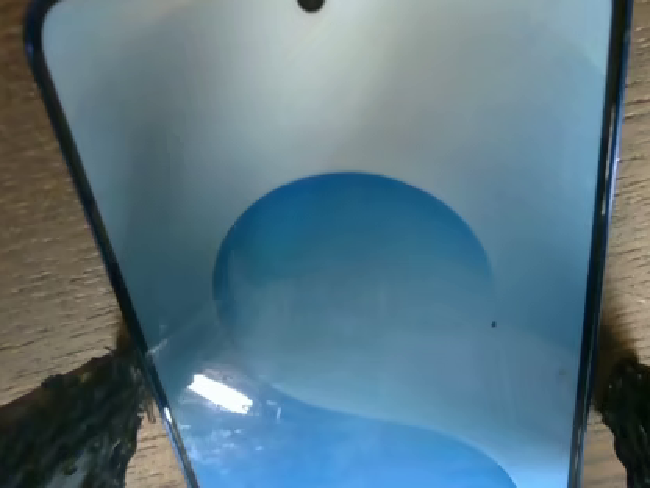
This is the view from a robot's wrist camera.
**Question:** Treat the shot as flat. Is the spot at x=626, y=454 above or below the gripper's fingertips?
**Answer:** below

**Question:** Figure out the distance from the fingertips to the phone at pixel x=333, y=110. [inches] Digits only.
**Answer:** 2.1

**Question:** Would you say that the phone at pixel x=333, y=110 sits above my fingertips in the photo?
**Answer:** yes

